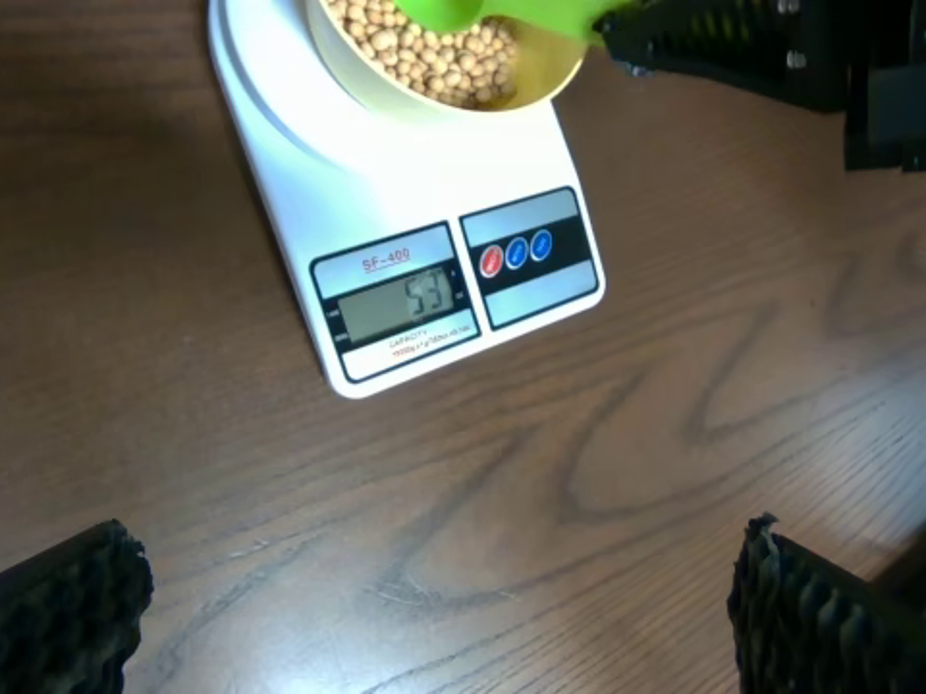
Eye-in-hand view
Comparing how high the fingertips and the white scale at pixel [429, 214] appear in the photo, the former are lower.
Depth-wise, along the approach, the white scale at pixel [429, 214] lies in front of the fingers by 20.9 cm.
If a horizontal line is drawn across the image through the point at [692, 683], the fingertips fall above it.
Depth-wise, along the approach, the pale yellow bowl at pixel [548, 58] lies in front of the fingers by 21.8 cm.
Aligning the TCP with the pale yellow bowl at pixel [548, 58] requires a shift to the right.
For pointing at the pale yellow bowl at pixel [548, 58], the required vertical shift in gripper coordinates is up.
